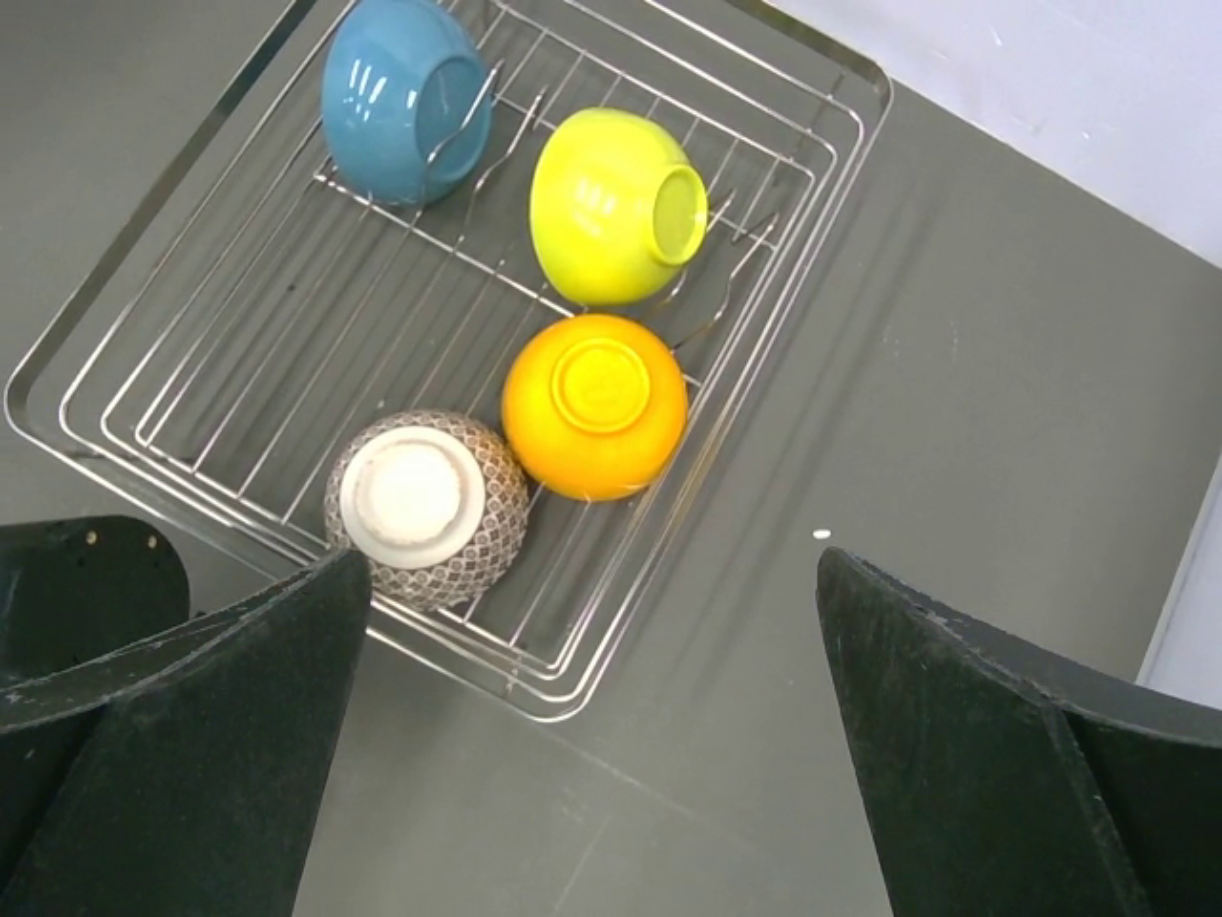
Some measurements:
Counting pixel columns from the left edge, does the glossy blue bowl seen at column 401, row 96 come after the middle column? no
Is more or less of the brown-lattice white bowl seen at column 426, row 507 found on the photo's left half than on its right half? more
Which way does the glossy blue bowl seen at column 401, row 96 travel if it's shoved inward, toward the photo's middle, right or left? right
